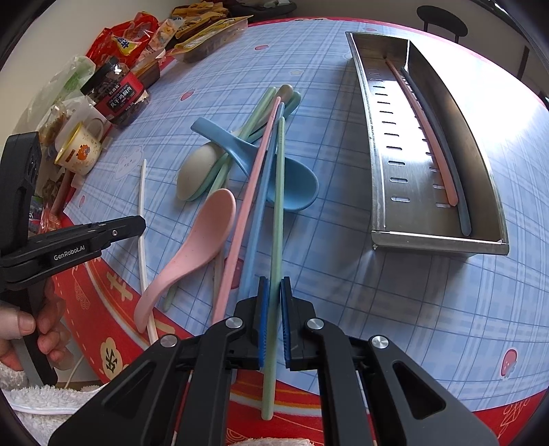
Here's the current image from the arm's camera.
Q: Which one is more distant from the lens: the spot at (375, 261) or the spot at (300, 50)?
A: the spot at (300, 50)
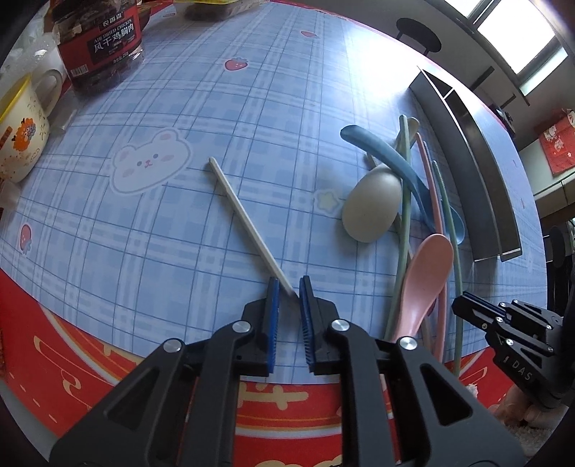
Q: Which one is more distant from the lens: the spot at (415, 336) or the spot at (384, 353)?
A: the spot at (415, 336)
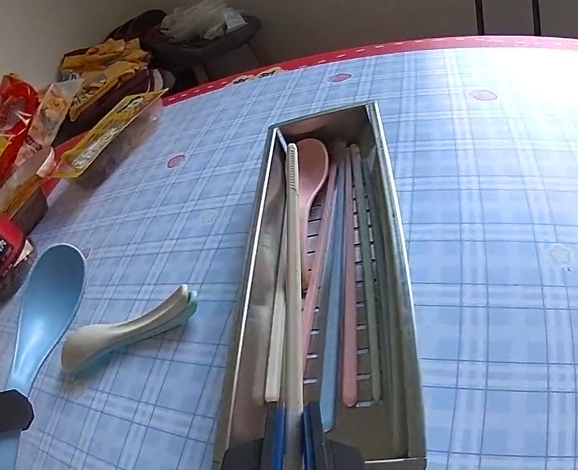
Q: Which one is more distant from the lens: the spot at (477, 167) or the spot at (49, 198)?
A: the spot at (49, 198)
